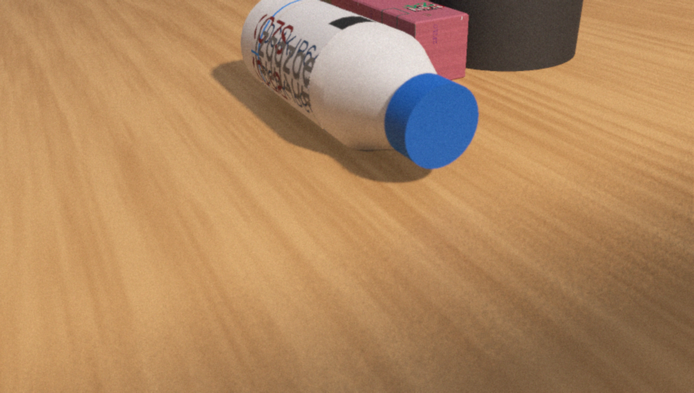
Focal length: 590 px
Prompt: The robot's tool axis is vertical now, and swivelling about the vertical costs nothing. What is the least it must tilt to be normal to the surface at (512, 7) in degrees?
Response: 90 degrees

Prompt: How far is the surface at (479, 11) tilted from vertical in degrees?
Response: 0 degrees

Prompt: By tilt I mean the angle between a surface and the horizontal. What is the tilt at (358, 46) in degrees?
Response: 35 degrees

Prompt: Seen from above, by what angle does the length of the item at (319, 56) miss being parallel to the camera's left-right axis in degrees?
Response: 62 degrees

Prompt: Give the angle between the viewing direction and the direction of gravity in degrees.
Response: 60 degrees

